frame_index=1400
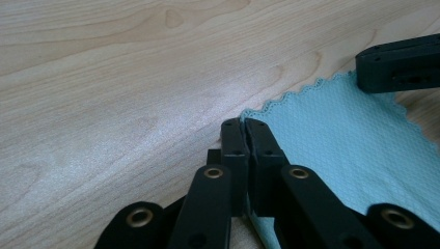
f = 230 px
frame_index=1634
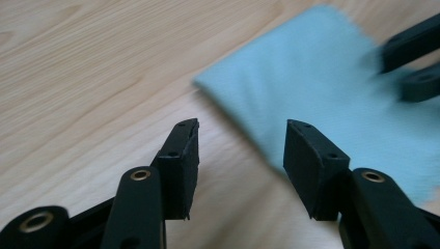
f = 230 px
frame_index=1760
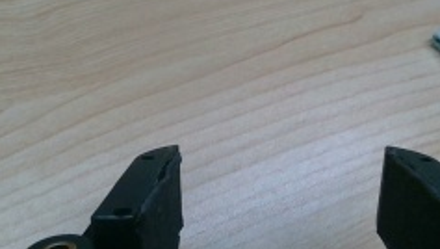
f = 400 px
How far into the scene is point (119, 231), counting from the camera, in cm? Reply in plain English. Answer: From the lens, point (119, 231) is about 6.9 cm away.
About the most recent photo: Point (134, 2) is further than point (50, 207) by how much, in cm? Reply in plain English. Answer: Relative to the camera, point (134, 2) is deeper than point (50, 207) by 6.5 cm.
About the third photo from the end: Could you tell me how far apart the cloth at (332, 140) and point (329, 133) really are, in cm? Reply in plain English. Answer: The direct distance between the cloth at (332, 140) and point (329, 133) works out to 0.4 cm.
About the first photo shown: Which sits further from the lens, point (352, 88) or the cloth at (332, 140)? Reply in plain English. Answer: When the cloth at (332, 140) and point (352, 88) are compared by camera distance, the farther is point (352, 88).
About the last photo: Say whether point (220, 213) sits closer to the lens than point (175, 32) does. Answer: yes
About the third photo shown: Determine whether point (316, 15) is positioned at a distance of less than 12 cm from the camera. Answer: no
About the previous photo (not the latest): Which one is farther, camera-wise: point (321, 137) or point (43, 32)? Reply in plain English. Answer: From the camera's viewpoint, the farther of point (321, 137) and point (43, 32) is point (43, 32).
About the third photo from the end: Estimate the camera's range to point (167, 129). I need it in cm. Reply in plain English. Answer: The camera is separated from point (167, 129) by 11.1 cm.
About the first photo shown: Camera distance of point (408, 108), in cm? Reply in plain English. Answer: The estimated depth of point (408, 108) from the camera is 14.8 cm.
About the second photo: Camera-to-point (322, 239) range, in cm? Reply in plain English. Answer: The picture puts point (322, 239) at a depth of 10.4 cm.
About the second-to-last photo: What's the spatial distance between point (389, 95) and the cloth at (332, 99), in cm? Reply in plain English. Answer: A string stretched from point (389, 95) to the cloth at (332, 99) would measure 3.8 cm.
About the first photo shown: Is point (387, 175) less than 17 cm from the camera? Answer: yes
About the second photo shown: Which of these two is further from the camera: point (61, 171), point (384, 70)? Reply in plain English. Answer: From the camera's viewpoint, the farther of point (61, 171) and point (384, 70) is point (384, 70).
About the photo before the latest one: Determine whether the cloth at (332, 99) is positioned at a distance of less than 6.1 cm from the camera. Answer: no
